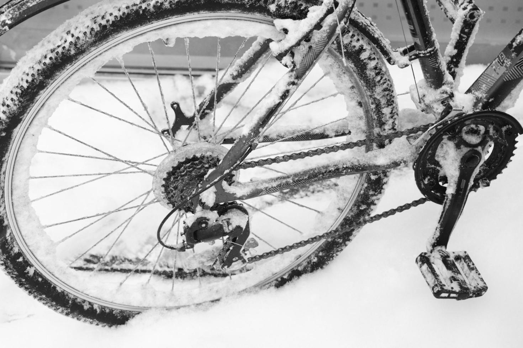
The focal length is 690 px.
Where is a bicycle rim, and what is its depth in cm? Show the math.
Position in the image: (28, 214)
Edges: (8, 203), (369, 120)
Size in the image = √((369 - 8)² + (203 - 120)²) = 370 px
Actual size ≈ 49.7 cm
Distance = focal length × actual size / size in the image = 690 × 49.7 / 370 = 92.7 cm
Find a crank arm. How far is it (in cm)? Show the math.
Position in the image: (455, 200)
Edges: (431, 251), (476, 150)
Size in the image = √((476 - 431)² + (251 - 150)²) = 111 px
Actual size ≈ 16.3 cm
Distance = focal length × actual size / size in the image = 690 × 16.3 / 111 = 101.3 cm
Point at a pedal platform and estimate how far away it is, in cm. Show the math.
Position in the image: (450, 274)
Edges: (416, 257), (485, 292)
Size in the image = √((485 - 416)² + (292 - 257)²) = 77 px
Actual size ≈ 11.7 cm
Distance = focal length × actual size / size in the image = 690 × 11.7 / 77 = 104.8 cm
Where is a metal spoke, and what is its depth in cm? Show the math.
Position in the image: (95, 178)
Edges: (31, 201), (167, 153)
Size in the image = √((167 - 31)² + (201 - 153)²) = 144 px
Actual size ≈ 21.5 cm
Distance = focal length × actual size / size in the image = 690 × 21.5 / 144 = 103.0 cm
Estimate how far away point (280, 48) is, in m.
0.878
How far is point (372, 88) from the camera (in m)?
0.955
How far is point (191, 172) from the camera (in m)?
0.988
